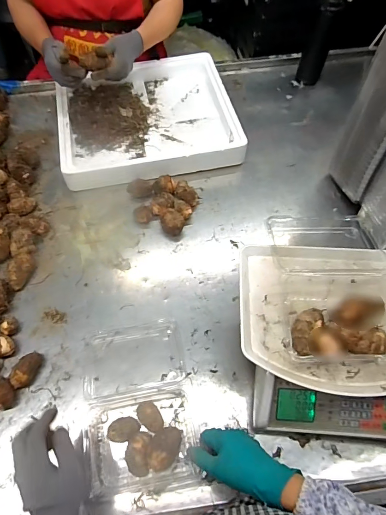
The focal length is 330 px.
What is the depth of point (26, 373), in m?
0.57
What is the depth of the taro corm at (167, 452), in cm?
51.8
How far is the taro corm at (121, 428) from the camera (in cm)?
53.5
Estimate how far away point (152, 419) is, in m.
0.52
